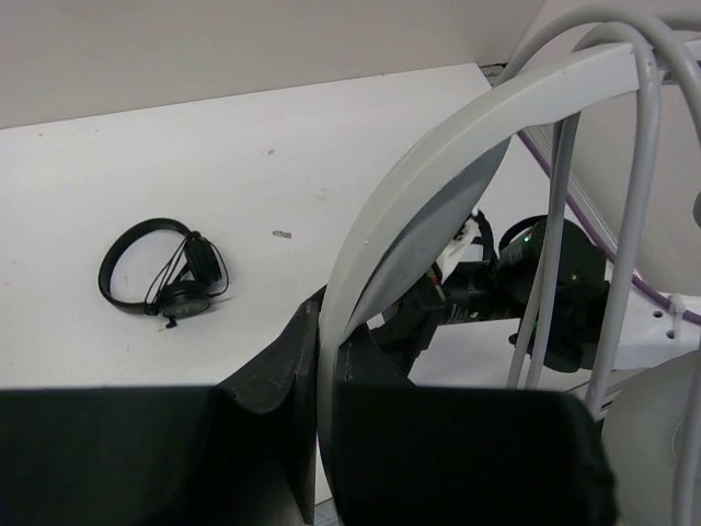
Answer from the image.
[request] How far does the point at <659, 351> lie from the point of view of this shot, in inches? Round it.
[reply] Somewhere near 14in.
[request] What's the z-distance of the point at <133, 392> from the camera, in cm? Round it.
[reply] 3cm.
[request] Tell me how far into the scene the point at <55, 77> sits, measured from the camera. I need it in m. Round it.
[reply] Around 0.65m.
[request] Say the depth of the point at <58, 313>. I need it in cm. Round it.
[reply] 59cm, roughly.
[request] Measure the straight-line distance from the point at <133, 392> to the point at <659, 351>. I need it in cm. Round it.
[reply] I get 41cm.
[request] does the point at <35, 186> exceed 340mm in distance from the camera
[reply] yes
